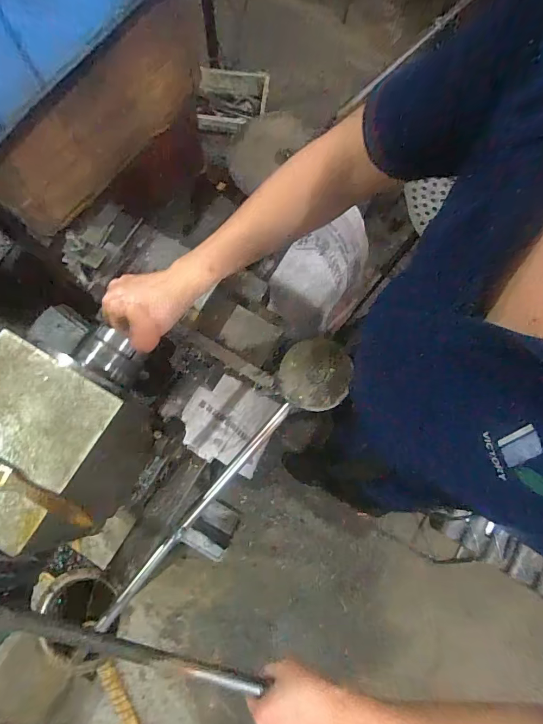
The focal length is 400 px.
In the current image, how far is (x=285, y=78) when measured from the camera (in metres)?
1.16

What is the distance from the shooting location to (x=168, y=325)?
44.7 cm

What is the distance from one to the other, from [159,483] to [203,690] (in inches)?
41.48

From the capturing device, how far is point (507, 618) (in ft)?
3.84

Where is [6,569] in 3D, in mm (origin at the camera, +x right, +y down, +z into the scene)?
(-267, 209, 388)

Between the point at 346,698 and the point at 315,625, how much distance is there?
1.09 metres

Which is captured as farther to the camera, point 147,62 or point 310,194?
point 147,62

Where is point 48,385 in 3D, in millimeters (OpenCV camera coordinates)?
(-229, 25, 407)

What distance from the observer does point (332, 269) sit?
0.81 meters

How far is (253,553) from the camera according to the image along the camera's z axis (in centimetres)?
130.5

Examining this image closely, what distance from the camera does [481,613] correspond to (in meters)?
1.17

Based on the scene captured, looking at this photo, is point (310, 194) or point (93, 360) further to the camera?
point (93, 360)

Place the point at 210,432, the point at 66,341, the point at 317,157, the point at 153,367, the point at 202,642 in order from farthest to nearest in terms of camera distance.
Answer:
the point at 202,642 > the point at 66,341 > the point at 210,432 > the point at 153,367 > the point at 317,157

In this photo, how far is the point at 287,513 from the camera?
52.46 inches

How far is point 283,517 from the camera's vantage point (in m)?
1.33

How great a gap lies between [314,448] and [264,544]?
0.37 metres

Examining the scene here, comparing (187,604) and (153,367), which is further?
(187,604)

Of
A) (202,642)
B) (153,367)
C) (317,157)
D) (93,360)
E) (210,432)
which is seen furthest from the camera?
(202,642)

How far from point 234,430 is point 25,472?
37.2 centimetres

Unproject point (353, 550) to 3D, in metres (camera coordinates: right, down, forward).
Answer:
(0.282, 0.655, 1.332)

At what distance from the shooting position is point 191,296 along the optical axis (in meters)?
0.43

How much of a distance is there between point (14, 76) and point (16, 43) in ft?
0.09

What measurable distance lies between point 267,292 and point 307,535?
1011mm
